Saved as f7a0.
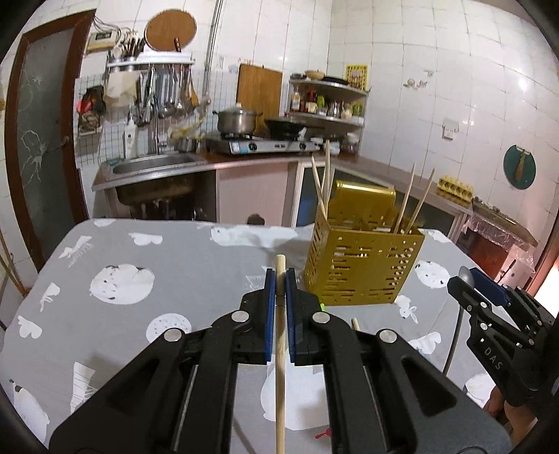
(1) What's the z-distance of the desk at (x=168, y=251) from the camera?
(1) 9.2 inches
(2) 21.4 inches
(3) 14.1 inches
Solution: (3) 14.1 inches
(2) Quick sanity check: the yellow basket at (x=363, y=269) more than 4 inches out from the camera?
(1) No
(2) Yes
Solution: (2) Yes
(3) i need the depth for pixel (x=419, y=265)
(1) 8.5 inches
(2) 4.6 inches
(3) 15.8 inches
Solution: (3) 15.8 inches
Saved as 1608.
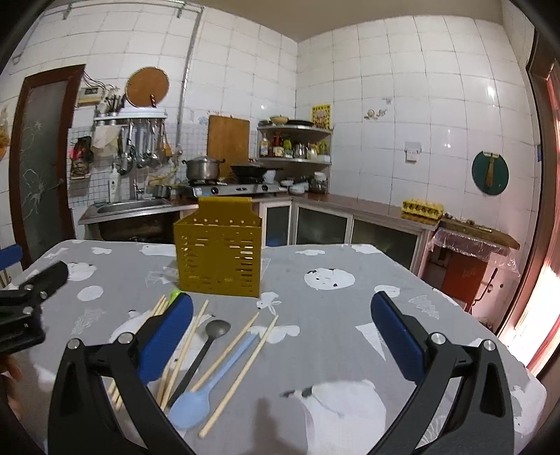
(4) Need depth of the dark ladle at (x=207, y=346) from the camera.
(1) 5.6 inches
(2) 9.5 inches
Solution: (2) 9.5 inches
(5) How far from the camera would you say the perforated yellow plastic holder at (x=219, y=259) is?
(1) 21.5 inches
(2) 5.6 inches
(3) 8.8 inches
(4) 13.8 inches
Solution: (4) 13.8 inches
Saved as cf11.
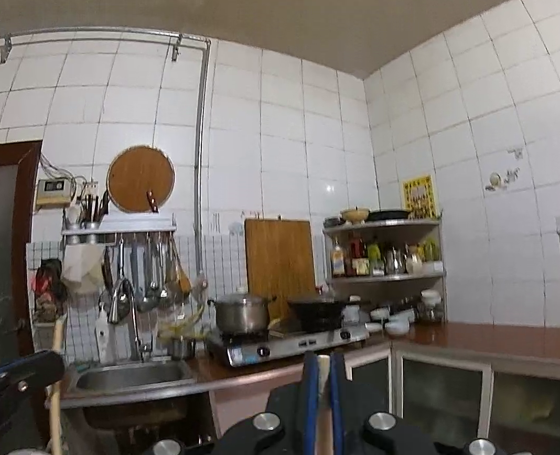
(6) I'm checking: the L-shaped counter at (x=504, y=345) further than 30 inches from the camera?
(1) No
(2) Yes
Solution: (2) Yes
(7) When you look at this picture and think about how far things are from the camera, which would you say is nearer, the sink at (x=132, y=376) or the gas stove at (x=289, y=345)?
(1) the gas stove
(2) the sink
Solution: (2) the sink
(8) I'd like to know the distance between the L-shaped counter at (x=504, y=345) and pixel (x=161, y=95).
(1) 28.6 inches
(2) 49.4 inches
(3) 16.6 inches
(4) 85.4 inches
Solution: (4) 85.4 inches
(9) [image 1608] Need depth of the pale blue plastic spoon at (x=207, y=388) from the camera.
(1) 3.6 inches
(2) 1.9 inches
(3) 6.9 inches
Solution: (3) 6.9 inches
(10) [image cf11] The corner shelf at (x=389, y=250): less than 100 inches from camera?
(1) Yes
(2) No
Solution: (1) Yes
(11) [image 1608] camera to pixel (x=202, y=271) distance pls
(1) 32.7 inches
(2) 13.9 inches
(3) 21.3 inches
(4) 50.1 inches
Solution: (2) 13.9 inches
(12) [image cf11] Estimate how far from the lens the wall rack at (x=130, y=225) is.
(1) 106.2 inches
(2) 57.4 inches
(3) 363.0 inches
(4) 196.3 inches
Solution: (2) 57.4 inches
